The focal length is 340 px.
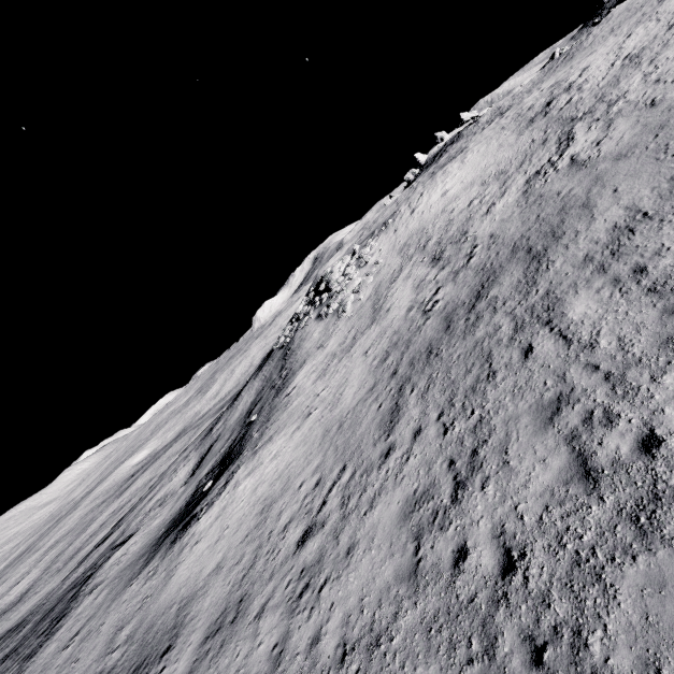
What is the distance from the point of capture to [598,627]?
491 centimetres

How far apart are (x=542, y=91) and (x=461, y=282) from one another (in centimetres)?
2875

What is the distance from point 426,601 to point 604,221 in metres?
12.6

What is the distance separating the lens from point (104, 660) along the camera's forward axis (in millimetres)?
13919

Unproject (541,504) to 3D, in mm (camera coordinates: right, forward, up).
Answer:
(3996, 6740, -3269)

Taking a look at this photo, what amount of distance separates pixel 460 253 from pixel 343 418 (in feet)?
35.6

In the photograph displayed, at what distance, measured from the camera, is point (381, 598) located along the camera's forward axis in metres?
7.69

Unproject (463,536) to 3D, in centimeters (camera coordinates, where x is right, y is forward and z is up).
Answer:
(272, 738, -427)

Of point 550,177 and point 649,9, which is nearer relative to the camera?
point 550,177

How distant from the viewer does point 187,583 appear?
555 inches

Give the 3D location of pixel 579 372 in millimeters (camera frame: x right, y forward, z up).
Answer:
(5862, 8298, -847)

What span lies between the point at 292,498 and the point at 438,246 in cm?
1638

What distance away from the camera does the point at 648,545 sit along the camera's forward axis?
17.1 feet

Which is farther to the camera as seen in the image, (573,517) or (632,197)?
(632,197)

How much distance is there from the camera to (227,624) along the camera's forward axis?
10.7 meters

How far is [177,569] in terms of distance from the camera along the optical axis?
50.8 ft

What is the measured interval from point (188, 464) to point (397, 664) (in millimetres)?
33540

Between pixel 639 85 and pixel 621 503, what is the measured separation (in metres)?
21.2

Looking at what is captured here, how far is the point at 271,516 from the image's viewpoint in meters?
13.6

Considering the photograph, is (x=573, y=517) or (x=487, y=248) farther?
(x=487, y=248)

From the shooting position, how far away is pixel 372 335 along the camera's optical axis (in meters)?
19.7

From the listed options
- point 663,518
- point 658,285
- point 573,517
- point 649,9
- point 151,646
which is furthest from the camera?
point 649,9

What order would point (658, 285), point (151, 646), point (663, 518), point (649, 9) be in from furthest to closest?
point (649, 9)
point (151, 646)
point (658, 285)
point (663, 518)
